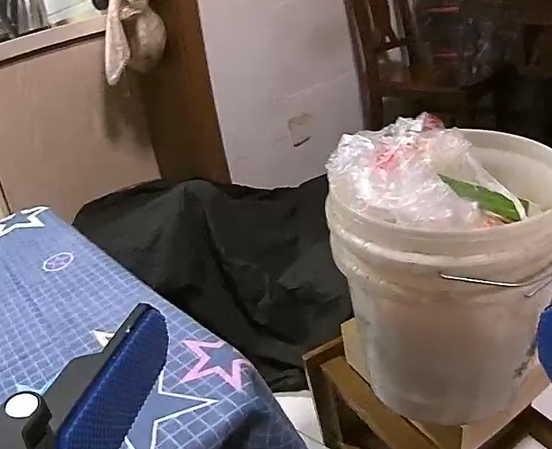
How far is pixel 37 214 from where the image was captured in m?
0.675

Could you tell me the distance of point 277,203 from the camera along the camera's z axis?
1.291m

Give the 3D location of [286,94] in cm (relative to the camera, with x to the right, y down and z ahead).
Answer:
(2.6, -39.7, 141.2)

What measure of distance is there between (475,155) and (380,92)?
3.751ft

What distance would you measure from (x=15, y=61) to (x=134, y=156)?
1.574 ft

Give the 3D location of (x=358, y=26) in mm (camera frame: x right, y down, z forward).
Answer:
(275, -684, 1516)

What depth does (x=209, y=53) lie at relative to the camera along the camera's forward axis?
1.173 meters

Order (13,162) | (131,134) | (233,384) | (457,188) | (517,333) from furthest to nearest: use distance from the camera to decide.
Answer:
(131,134) → (13,162) → (457,188) → (517,333) → (233,384)

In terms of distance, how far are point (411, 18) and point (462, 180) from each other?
4.875 ft

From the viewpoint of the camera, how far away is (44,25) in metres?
1.368

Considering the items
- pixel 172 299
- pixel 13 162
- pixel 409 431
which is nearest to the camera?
pixel 409 431

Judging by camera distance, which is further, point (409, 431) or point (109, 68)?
point (109, 68)

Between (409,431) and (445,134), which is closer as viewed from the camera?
(445,134)

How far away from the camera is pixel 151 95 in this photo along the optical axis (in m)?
1.318

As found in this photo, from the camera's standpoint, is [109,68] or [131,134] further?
[131,134]

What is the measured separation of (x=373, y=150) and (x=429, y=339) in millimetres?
185

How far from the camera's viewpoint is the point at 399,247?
0.365 meters

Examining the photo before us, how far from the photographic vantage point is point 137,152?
4.612 ft

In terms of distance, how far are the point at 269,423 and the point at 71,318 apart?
8.55 inches

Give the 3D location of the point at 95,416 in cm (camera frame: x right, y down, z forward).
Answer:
(-3.6, 3.8, 8.2)

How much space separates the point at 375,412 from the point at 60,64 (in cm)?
113.0

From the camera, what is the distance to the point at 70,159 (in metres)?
1.249

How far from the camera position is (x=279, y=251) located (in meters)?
1.115
